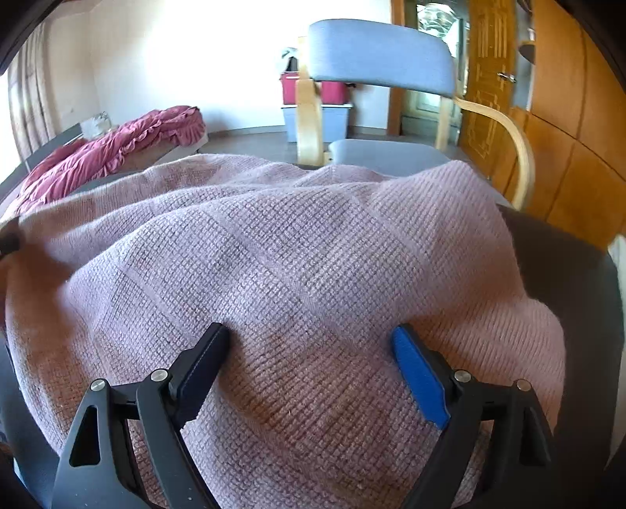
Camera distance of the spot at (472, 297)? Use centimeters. Close to 10.6 centimeters.
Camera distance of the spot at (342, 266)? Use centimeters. Close to 10.2 centimeters.
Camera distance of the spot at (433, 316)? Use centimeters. Close to 10.2 centimeters.
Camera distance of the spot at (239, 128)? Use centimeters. Close to 209.8 centimeters.
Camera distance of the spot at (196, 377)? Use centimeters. Close to 6.9 centimeters.
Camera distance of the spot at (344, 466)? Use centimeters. Close to 6.7 centimeters.
